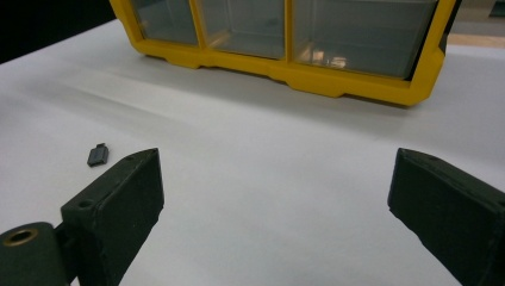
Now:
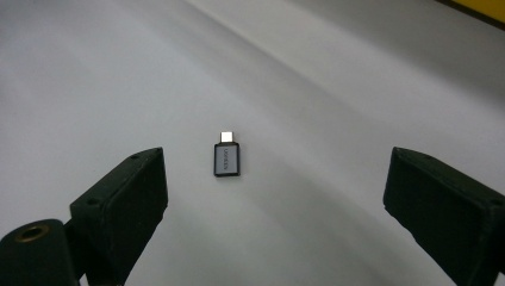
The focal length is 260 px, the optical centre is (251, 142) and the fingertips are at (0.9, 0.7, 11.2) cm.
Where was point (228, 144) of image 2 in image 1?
[99, 147]
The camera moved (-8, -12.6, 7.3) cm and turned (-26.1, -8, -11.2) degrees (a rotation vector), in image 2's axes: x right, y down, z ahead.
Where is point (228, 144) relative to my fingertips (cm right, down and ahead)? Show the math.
Match in image 1: (99, 147)
Lens distortion: small
With the camera's turn undone = (99, 147) rotated by (26.1, 8, 11.2) degrees = (143, -4)
Disparity in y = -4 - 144 = -148 px
Pixels from centre = -4 - 142 = -146 px
Depth = (focal length · move down - pixels from centre · move ahead) / disparity = (260 · (-12.6) - (-146) · 7.3) / (-148) = (-3276 - (-1065.8)) / (-148) = -2210.2 / (-148) = 14.9 cm
Right of the camera = (x - centre x) · depth / focal length = (228 - 251) · 14.9 / 260 = -1.3 cm
Down from the camera = (y - centre y) · depth / focal length = (144 - 142) · 14.9 / 260 = 0.1 cm
From the fingertips = (right, down, depth) - fingertips = (-1.3, 0.1, 14.9) - (0.9, 0.7, 11.2) = (-2.2, -0.6, 3.7) cm
Between the fingers? no
